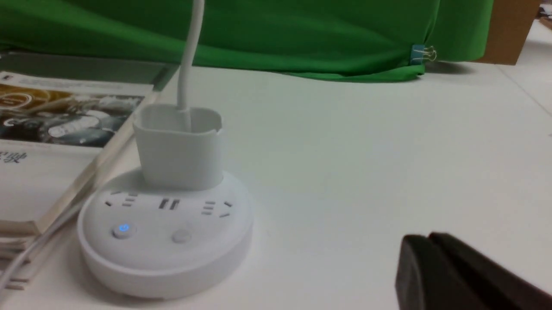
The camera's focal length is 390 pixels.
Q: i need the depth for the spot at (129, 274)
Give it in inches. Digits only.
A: 10.3
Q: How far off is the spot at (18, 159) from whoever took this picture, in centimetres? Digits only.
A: 33.7
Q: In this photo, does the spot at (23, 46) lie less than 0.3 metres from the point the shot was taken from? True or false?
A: False
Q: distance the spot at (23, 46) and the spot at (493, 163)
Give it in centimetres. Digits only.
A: 70.2
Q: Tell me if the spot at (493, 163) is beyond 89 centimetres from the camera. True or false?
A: False
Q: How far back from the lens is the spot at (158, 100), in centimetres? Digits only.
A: 53.3
